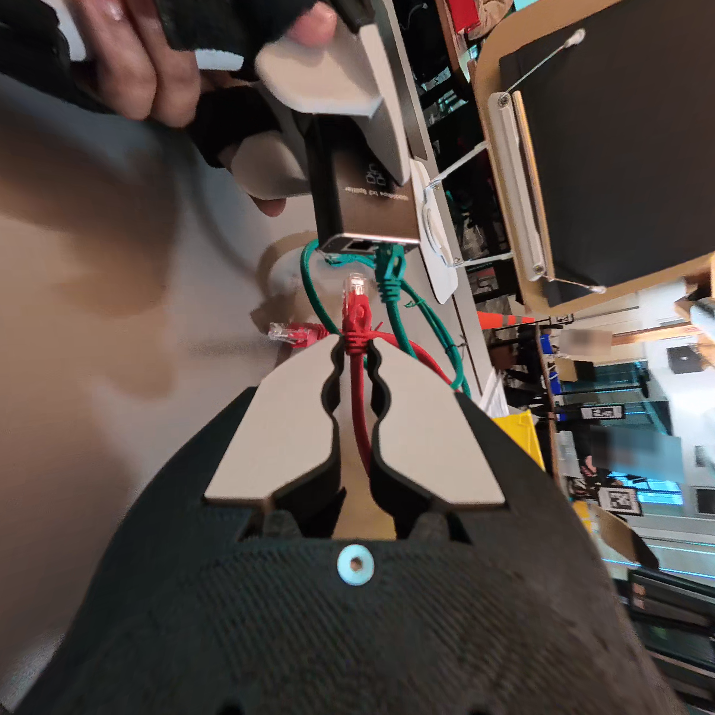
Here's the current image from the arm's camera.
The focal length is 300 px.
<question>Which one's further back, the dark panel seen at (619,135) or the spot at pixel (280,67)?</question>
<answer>dark panel seen at (619,135)</answer>
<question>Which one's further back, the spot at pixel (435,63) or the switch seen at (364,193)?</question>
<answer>spot at pixel (435,63)</answer>
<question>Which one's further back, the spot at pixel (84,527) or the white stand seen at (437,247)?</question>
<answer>white stand seen at (437,247)</answer>
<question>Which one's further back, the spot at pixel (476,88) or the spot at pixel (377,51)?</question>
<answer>spot at pixel (476,88)</answer>
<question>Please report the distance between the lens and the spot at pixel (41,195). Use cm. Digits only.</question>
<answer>11.0</answer>
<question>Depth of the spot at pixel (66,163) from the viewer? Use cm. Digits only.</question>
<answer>11.8</answer>
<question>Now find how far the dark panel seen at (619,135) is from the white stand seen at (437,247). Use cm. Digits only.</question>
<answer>23.7</answer>
